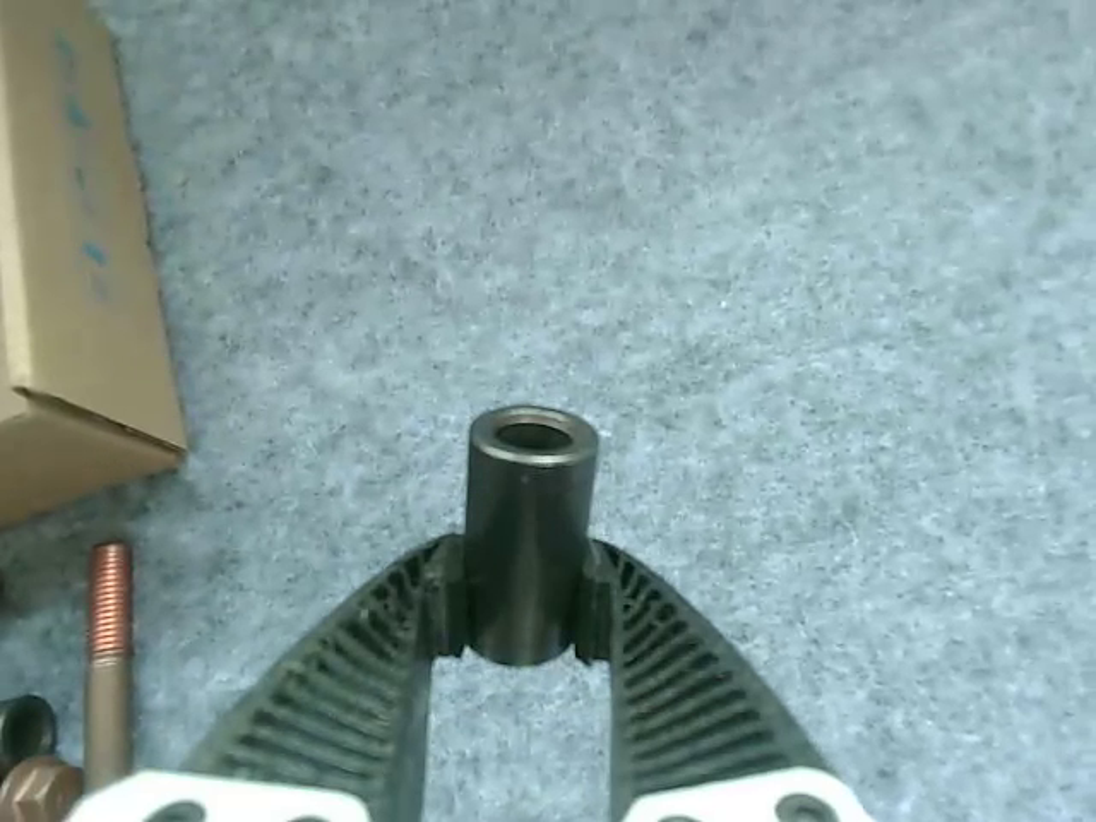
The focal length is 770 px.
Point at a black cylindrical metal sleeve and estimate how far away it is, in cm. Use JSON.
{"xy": [531, 454], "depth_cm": 10.4}
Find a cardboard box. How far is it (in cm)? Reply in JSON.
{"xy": [89, 403], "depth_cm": 16.5}
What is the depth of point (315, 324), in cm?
21.0
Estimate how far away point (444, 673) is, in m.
0.180
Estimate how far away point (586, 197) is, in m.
0.210
